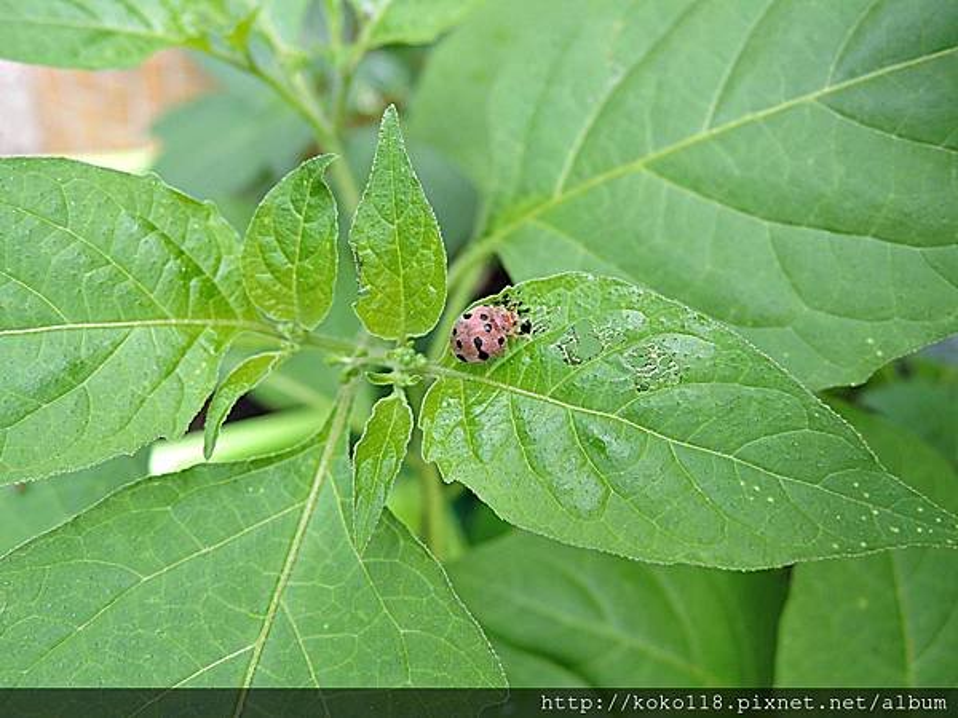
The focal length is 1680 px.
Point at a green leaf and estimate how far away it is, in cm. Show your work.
Pixel: (618, 616)
Edges: (455, 587), (771, 639)
Size in pixels = √((771 − 455)² + (639 − 587)²) = 320 px
Real size ≈ 3.5 cm
Distance from the camera = focal length × real size ÷ size in pixels = 1680 × 3.5 ÷ 320 = 18.4 cm
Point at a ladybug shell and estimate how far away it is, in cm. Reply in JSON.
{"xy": [481, 334], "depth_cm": 13.8}
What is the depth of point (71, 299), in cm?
14.1
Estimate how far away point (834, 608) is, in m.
0.168
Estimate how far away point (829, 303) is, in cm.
14.7
